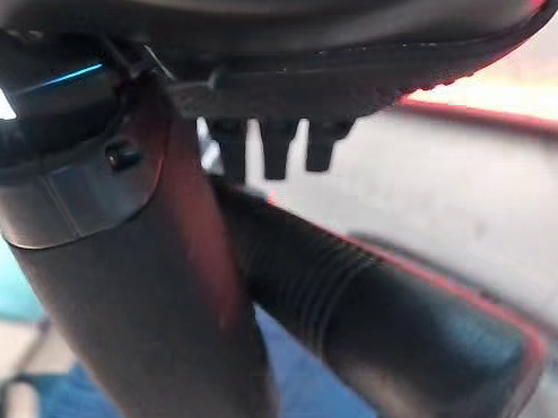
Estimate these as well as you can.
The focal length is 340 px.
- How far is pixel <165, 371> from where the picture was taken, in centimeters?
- approx. 7.0 centimetres
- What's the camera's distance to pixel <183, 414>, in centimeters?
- approx. 7.5 centimetres
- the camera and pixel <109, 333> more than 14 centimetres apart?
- no
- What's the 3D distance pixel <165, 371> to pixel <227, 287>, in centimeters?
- approx. 2.2 centimetres
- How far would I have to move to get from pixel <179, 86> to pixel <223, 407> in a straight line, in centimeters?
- approx. 7.1 centimetres
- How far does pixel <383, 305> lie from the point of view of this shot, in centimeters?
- approx. 6.3 centimetres
